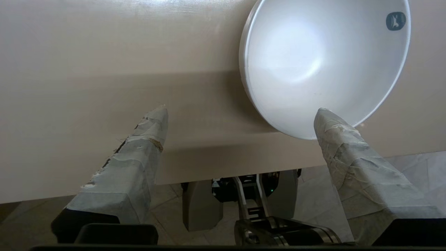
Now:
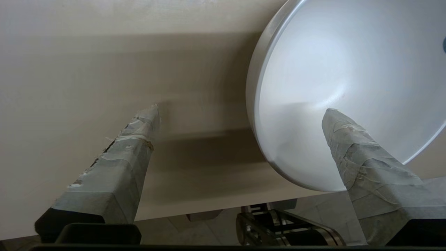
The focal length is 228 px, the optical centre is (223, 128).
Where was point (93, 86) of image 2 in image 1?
[117, 62]
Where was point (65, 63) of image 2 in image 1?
[97, 42]
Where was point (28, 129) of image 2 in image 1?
[63, 97]
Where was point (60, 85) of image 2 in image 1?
[91, 60]
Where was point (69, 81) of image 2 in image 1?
[98, 57]
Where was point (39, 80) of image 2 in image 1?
[75, 56]
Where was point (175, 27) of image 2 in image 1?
[184, 16]
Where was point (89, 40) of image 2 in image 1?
[116, 25]
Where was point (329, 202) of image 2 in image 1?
[327, 213]
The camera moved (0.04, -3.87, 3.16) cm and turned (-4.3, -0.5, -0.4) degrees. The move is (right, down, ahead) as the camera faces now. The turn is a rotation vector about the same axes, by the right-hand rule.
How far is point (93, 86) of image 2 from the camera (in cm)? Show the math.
Same point in image 1: (117, 62)
Lens distortion: small
With the camera's turn undone = (117, 62) rotated by (4.3, 0.5, 0.4) degrees = (117, 43)
Parallax in y = 43 - 86 = -43 px
Pixels from centre = 43 - 128 = -85 px
Depth = (focal length × move down - pixels from centre × move ahead) / parallax = (228 × (-3.87) - (-85) × 3.16) / (-43) = (-882.36 - (-268.6)) / (-43) = -613.76 / (-43) = 14.3 cm
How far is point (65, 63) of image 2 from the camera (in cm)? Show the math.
Same point in image 1: (97, 42)
Lens distortion: small
With the camera's turn undone = (97, 42) rotated by (4.3, 0.5, 0.4) degrees = (96, 21)
Parallax in y = 21 - 63 = -42 px
Pixels from centre = 21 - 128 = -107 px
Depth = (focal length × move down - pixels from centre × move ahead) / parallax = (228 × (-3.87) - (-107) × 3.16) / (-42) = (-882.36 - (-338.12)) / (-42) = -544.24 / (-42) = 13.0 cm
